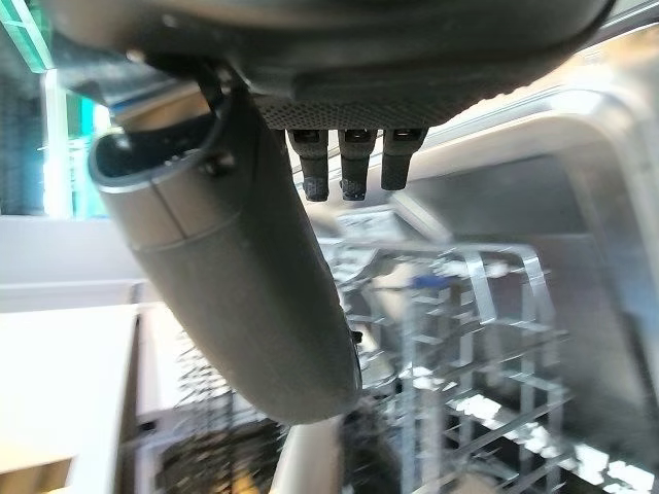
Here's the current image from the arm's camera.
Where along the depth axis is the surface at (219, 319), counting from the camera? around 6 cm
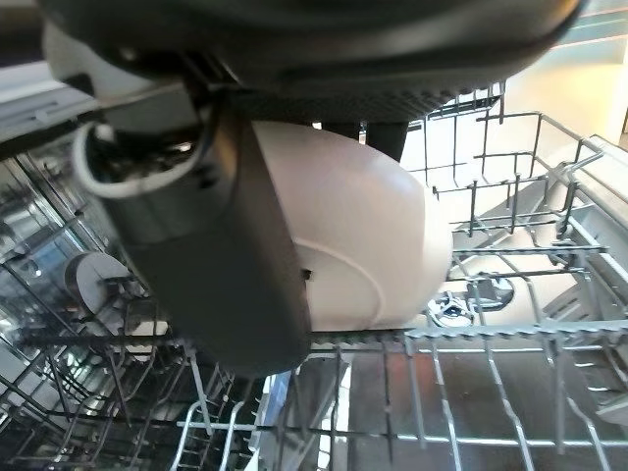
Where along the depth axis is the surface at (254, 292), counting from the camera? around 7 cm
